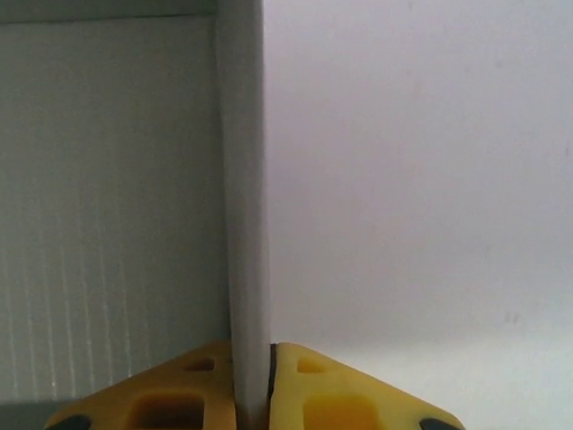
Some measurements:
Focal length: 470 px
In this photo, of point (443, 88) and point (322, 395), the more distant one is point (443, 88).
Ranking point (172, 116) and point (460, 84) by depth, the farther comes out as point (460, 84).
In camera coordinates, point (430, 226) has a depth of 6 inches.
The camera sees point (327, 61) at a depth of 6 inches.
The distance between the lens and point (296, 303) is 6 inches.
The straight-line distance between point (327, 61) and point (172, 116) is 2 inches.
